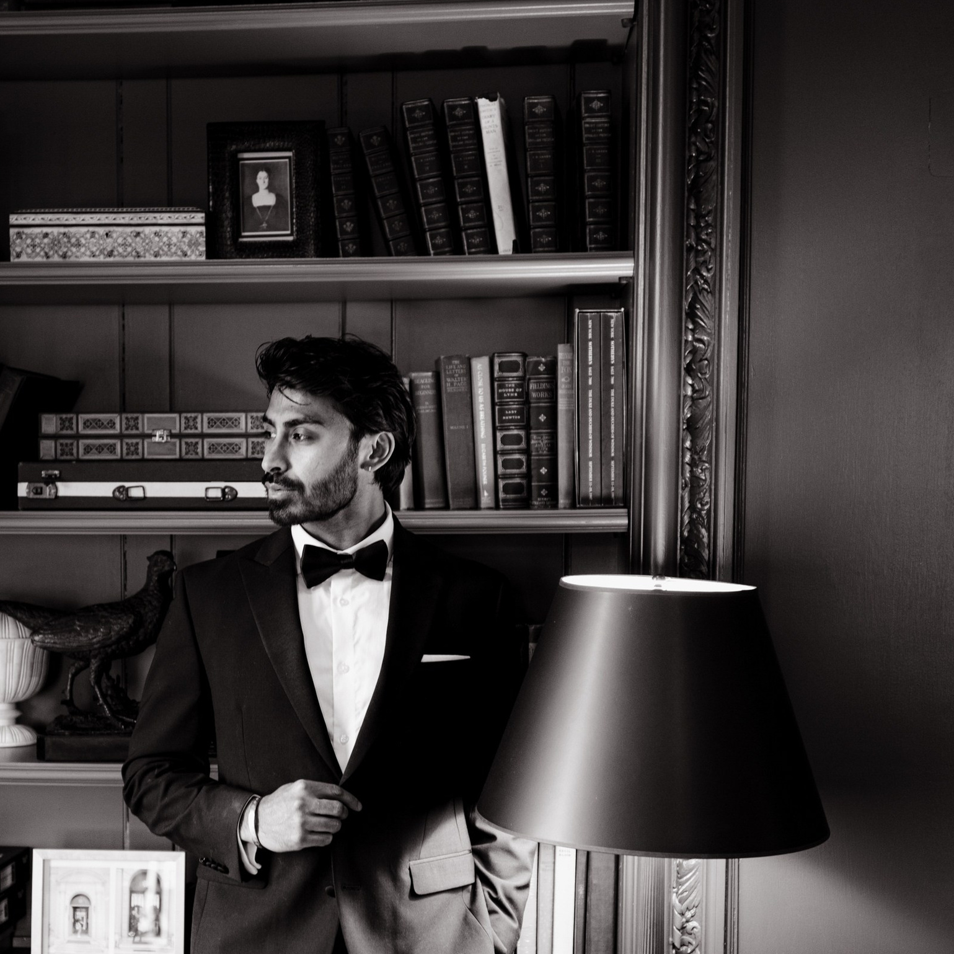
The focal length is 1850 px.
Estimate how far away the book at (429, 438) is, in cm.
288.3
